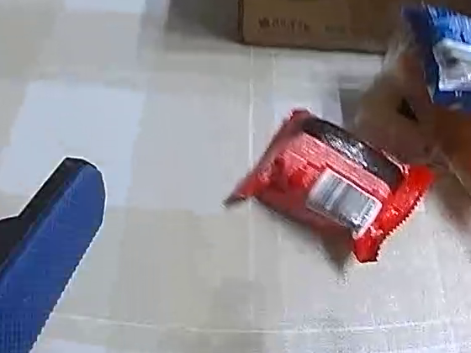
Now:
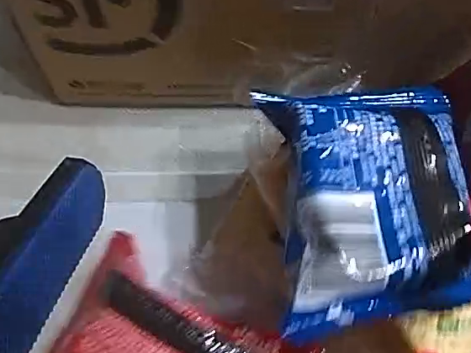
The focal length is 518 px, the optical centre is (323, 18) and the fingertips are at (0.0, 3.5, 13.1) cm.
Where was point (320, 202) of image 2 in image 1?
[446, 44]
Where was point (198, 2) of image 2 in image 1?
out of view
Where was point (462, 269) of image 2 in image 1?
out of view
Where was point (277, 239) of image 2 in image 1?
[403, 109]
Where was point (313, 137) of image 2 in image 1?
[437, 20]
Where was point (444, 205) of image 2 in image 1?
out of view
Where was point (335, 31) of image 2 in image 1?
out of view
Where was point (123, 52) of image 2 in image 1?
out of view
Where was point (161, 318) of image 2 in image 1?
[337, 140]
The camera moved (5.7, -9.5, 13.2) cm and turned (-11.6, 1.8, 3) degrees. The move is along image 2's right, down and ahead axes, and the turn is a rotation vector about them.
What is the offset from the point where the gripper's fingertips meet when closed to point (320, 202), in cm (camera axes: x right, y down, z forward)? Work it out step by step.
Same point in image 1: (446, 44)
Lens distortion: small
With the camera's turn undone = (446, 44) rotated by (11.6, -1.8, -3) degrees = (429, -67)
Shift in y = -67 - 202 = -269 px
Pixels from centre = -67 - 18 = -85 px
Depth = (focal length * move down - pixels from centre * move ahead) / shift = (518 * (-9.5) - (-85) * 13.2) / (-269) = (-4921 - (-1122)) / (-269) = -3799 / (-269) = 14.1 cm
Right of the camera: about -0.1 cm
Down from the camera: about 5.3 cm
From the fingertips = (right, down, depth) - fingertips = (-0.1, 5.3, 14.1) - (0.0, 3.5, 13.1) = (-0.1, 1.8, 1.0) cm
Between the fingers? no
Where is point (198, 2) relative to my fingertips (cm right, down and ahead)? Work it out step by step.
Same point in image 1: out of view, so can't triangulate
Depth by eye: about 17.8 cm
Right of the camera = (x - centre x) * depth / focal length = (198 - 323) * 17.8 / 518 = -4.3 cm
Down from the camera = (y - centre y) * depth / focal length = (2 - 18) * 17.8 / 518 = -0.5 cm
From the fingertips = (right, down, depth) - fingertips = (-4.3, -0.5, 17.8) - (0.0, 3.5, 13.1) = (-4.3, -4.0, 4.7) cm
Between the fingers? no
